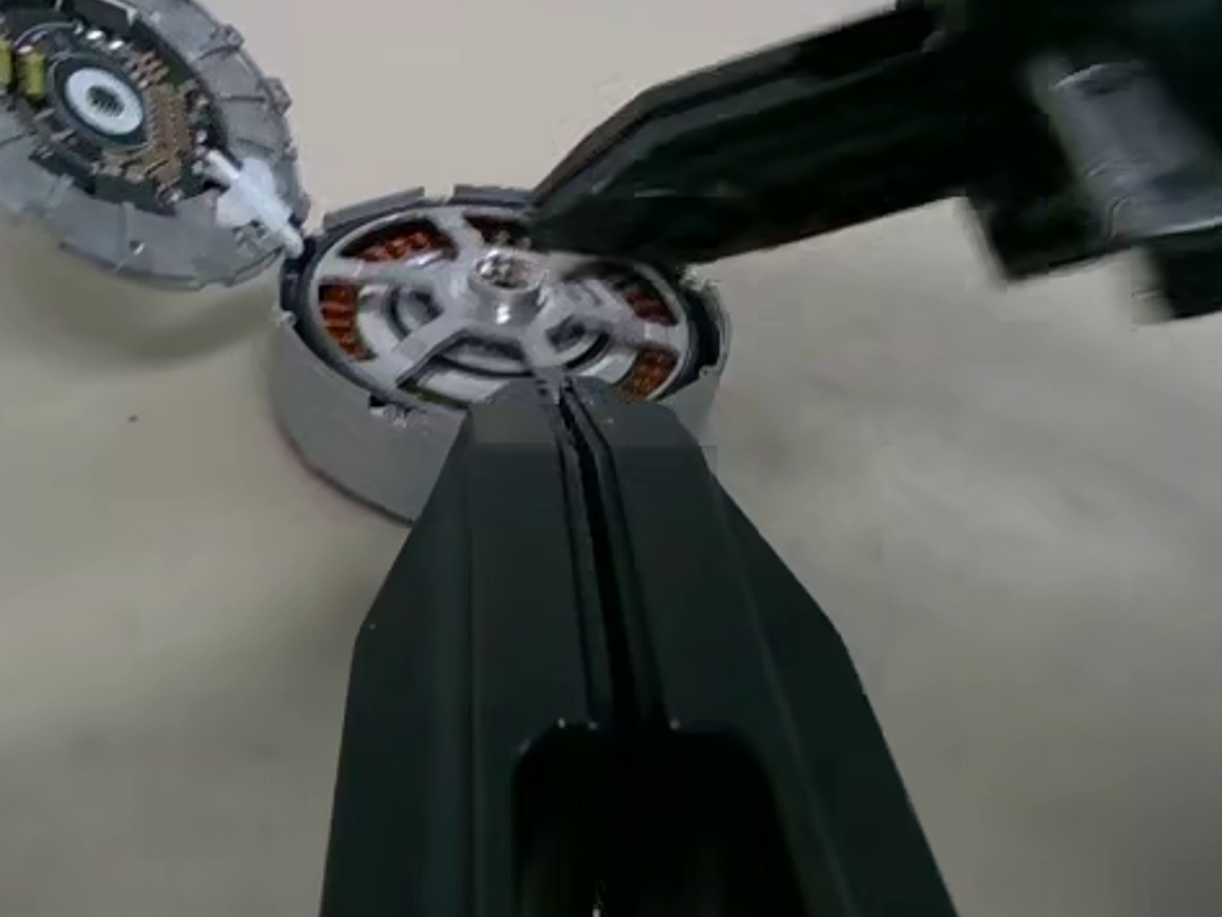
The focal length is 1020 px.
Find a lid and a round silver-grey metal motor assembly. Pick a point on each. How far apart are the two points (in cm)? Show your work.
Lid: pixel (63, 76), depth ≈ 19.2 cm
Round silver-grey metal motor assembly: pixel (420, 306), depth ≈ 20.2 cm
Gap across the image ≈ 8.0 cm
Depth gap = 20.2 − 19.2 = 1.0 cm
Straight-line distance = √(gap across the image² + depth gap²) = √(8.0² + 1.0²) = 8.1 cm
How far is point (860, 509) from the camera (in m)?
0.20
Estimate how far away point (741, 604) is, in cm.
6.5
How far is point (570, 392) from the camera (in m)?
0.09
